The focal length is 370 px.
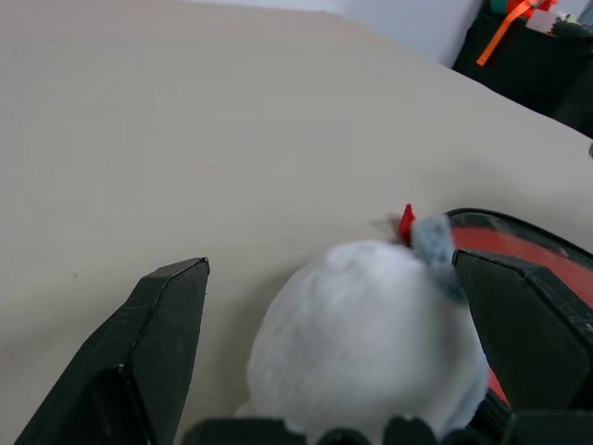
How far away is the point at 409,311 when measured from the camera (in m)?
0.096

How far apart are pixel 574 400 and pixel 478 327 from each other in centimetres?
3.0

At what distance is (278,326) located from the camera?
0.346 ft

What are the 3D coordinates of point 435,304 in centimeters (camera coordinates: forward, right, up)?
(10.0, 3.9, -2.2)

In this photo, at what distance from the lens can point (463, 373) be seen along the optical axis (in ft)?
0.298

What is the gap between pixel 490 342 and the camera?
8.6 cm

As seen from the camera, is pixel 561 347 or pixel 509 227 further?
pixel 509 227

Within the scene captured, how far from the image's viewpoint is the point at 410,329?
94 mm

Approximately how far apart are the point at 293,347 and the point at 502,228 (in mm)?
208

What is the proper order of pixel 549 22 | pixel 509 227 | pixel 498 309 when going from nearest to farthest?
pixel 498 309 < pixel 509 227 < pixel 549 22

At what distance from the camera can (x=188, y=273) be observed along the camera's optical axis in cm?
9.1

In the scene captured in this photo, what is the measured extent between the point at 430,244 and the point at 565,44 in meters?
1.103

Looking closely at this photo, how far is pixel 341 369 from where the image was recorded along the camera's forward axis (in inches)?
3.46

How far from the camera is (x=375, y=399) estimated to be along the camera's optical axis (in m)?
0.086

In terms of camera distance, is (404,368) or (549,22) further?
(549,22)

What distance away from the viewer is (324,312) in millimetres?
96

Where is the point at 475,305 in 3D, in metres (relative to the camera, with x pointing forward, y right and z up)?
(0.093, 0.047, -0.021)

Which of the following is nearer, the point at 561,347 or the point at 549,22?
the point at 561,347

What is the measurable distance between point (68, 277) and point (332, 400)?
128mm

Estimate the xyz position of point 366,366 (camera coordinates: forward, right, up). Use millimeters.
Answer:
(88, 17, -35)

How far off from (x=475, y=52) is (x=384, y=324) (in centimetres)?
121.2

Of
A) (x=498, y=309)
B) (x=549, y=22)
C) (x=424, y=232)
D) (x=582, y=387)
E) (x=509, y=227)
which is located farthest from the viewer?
(x=549, y=22)

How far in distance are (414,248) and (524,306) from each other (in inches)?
1.71
